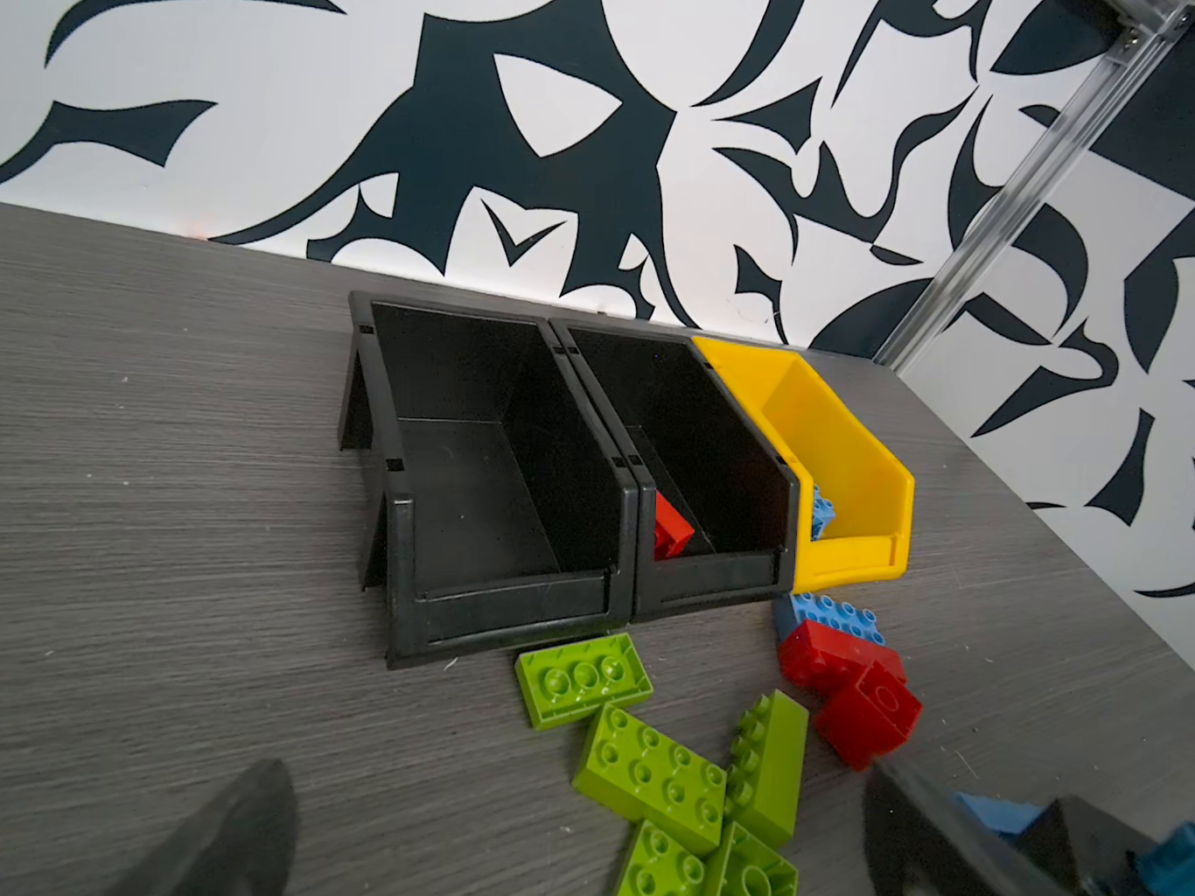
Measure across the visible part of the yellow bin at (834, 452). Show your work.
Real size ≈ 19.5 cm
Opposite edges: (779, 348), (872, 580)
Size in pixels = √((872 − 779)² + (580 − 348)²) = 250 px
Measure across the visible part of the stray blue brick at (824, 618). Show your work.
Real size ≈ 6.7 cm
Opposite edges: (774, 617), (875, 620)
Size in pixels = √((875 − 774)² + (620 − 617)²) = 101 px
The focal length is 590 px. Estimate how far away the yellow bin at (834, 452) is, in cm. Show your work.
Distance = focal length × real size ÷ size in pixels = 590 × 19.5 ÷ 250 = 46.0 cm
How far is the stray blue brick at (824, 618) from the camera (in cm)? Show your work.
Distance = focal length × real size ÷ size in pixels = 590 × 6.7 ÷ 101 = 39.1 cm
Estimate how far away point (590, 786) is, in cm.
25.8
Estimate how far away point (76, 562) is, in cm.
25.2
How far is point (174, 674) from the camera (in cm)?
23.6
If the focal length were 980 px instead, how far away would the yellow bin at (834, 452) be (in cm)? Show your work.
Distance = focal length × real size ÷ size in pixels = 980 × 19.5 ÷ 250 = 76.4 cm
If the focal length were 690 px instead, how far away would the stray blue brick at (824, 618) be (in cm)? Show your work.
Distance = focal length × real size ÷ size in pixels = 690 × 6.7 ÷ 101 = 45.8 cm
